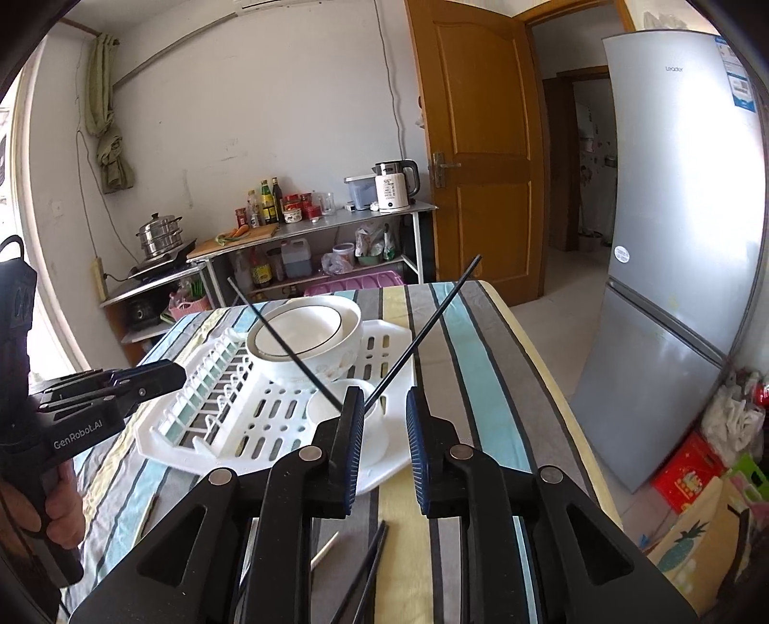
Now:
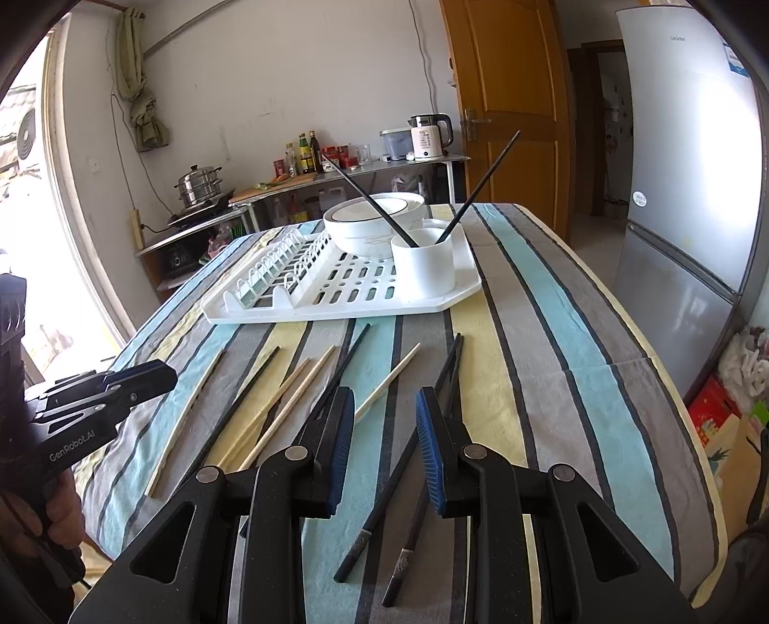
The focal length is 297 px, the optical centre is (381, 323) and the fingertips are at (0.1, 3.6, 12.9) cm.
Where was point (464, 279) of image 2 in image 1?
[397, 443]
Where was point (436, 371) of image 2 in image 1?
[353, 570]
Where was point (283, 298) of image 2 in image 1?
[203, 448]
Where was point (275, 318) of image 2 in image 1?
[199, 467]
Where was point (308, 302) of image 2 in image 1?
[231, 452]
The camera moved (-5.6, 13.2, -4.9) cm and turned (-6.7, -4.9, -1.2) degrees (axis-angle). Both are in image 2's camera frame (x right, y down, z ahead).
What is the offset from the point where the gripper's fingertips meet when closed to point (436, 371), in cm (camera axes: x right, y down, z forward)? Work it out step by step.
In image 1: (353, 570)
Lens distortion: too large to triangulate
Depth ~ 24.3 cm
Right of the camera ~ 4.6 cm
Down from the camera ~ 4.1 cm
Offset = (right, down, depth) - fingertips = (4.6, 4.1, 24.3) - (0.1, 3.6, 12.9) = (4.5, 0.5, 11.4) cm
Would the fingertips close on that exact spot? no
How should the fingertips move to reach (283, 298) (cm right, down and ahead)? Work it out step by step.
In image 1: (203, 448)
Lens distortion: too large to triangulate
Depth ~ 34.1 cm
Right of the camera ~ -11.7 cm
Down from the camera ~ -2.9 cm
Offset = (right, down, depth) - fingertips = (-11.7, -2.9, 34.1) - (0.1, 3.6, 12.9) = (-11.8, -6.5, 21.2) cm
Would the fingertips close on that exact spot? no
